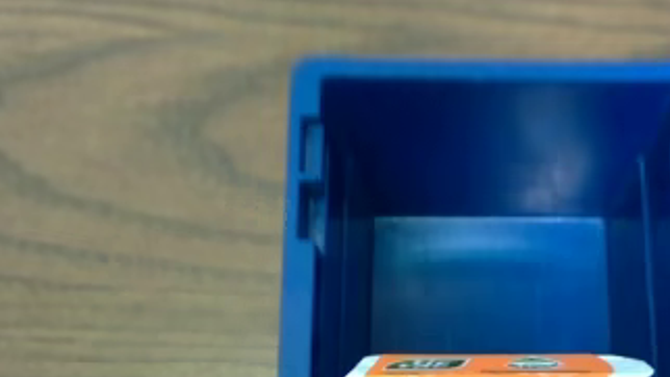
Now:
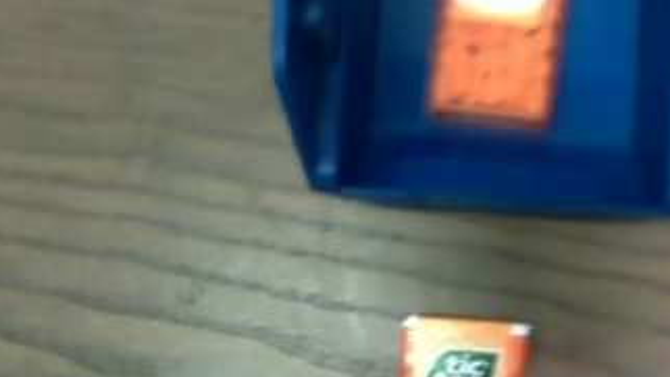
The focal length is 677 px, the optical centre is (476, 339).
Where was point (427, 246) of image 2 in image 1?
out of view
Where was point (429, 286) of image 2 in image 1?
out of view
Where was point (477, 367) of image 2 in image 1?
out of view
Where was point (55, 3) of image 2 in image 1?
out of view
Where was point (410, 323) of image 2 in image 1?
out of view
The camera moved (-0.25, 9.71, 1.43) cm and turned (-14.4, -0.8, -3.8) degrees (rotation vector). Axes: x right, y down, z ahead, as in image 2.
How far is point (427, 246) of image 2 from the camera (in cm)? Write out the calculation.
In image 1: out of view, so can't triangulate
Depth ≈ 21.5 cm
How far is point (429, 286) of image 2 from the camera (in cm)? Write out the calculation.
In image 1: out of view, so can't triangulate
Depth ≈ 21.6 cm
